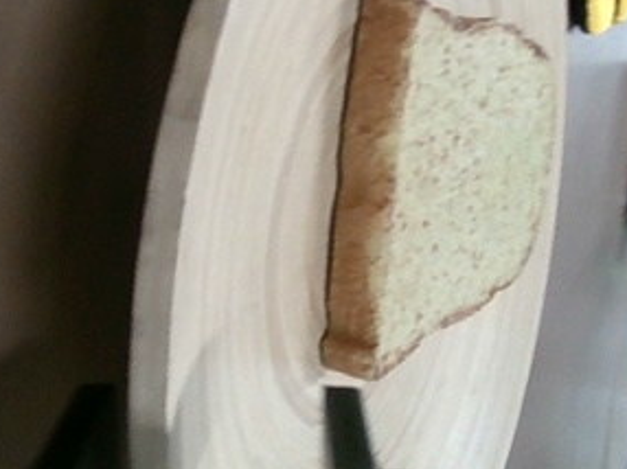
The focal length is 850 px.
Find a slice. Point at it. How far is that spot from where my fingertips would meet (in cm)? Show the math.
Where the fingertips would meet: pixel (219, 466), depth ≈ 16.4 cm
Slice: pixel (452, 101), depth ≈ 27.4 cm
Forward = object depth - fingertip depth = 27.4 - 16.4 = 11.0 cm
Right of the fingertips ≈ 6.8 cm
Down from the fingertips ≈ -7.6 cm
Distance = sqrt(forward^2 + right^2 + down^2) = sqrt(11.0^2 + 6.8^2 + (-7.6)^2) = 15.0 cm
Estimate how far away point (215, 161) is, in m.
0.159
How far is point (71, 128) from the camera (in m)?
0.176
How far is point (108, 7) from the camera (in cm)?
18.2
